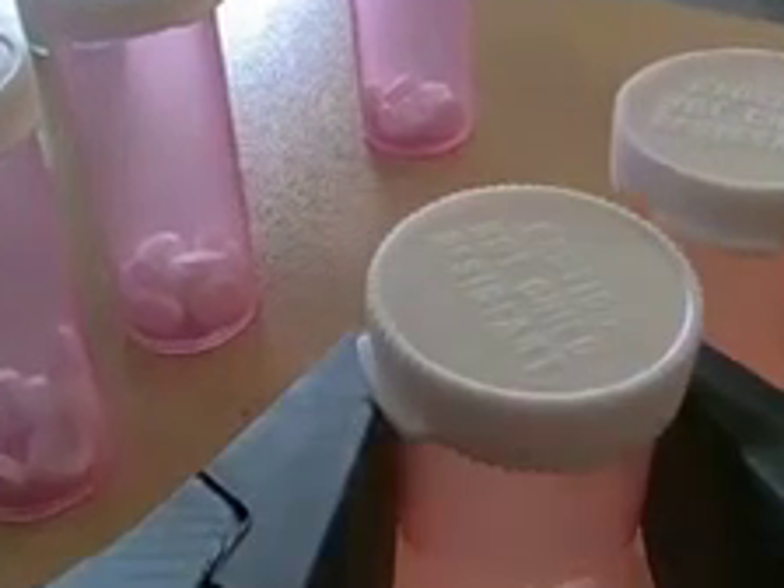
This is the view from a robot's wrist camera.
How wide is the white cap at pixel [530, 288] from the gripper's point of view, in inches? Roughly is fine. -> 1 in
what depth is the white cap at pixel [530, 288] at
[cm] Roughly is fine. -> 9 cm
